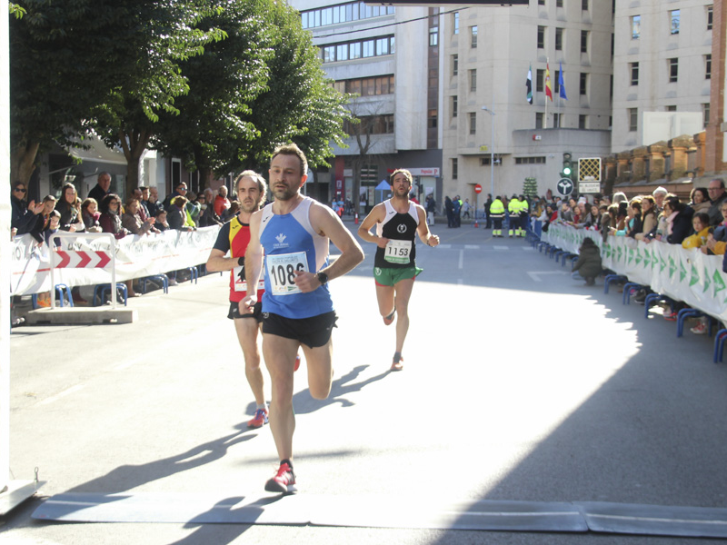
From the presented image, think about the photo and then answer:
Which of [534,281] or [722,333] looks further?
[534,281]

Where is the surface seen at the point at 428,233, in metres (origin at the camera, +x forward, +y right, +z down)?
(9.29, 0.71, -0.42)

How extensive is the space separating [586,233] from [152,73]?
36.3 feet

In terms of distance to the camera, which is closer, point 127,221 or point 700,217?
point 700,217

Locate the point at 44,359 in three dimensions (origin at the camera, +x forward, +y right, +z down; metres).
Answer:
(9.22, -3.40, 0.93)

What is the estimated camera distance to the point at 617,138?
194ft

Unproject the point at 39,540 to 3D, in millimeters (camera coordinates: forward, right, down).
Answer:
(4186, -1572, 1299)

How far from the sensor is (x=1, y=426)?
4491mm

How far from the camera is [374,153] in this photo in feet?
230

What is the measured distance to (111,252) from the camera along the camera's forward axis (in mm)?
13071

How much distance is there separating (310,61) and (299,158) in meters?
28.7

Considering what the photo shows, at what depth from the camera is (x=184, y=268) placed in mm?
18653

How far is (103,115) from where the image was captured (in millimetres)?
17280

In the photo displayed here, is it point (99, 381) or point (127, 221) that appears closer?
point (99, 381)

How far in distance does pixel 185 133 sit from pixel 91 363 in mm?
15988

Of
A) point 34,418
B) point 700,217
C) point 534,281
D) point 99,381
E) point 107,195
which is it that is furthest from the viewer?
point 534,281

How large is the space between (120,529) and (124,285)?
396 inches

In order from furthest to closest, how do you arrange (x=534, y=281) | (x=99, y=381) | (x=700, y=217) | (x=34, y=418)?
(x=534, y=281) → (x=700, y=217) → (x=99, y=381) → (x=34, y=418)

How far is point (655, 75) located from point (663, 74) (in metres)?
0.53

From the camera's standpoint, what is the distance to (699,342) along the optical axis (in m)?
10.2

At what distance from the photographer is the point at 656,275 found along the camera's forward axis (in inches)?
524

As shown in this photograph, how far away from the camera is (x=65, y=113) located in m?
15.2

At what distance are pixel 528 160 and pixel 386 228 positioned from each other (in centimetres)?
5445
